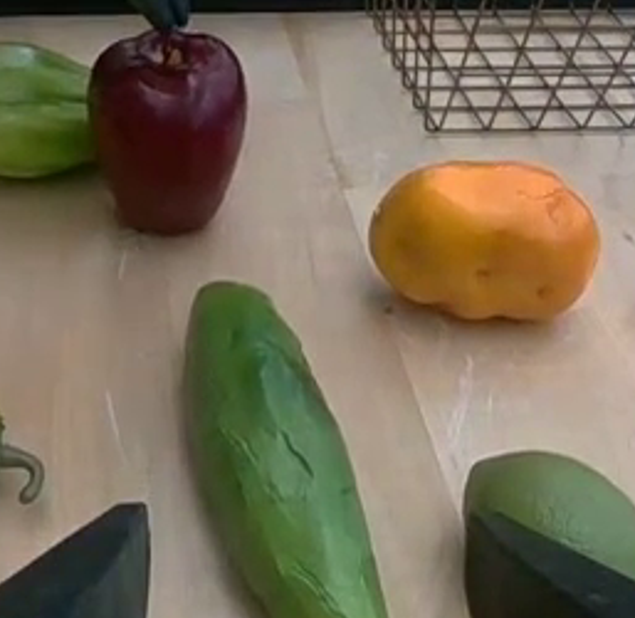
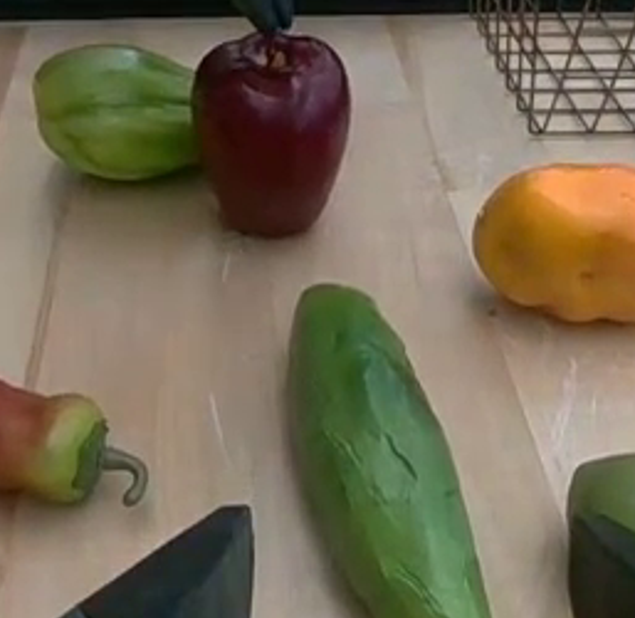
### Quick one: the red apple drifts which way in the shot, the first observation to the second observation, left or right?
right

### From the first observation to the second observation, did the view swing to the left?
yes

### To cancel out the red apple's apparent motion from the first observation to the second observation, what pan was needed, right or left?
right

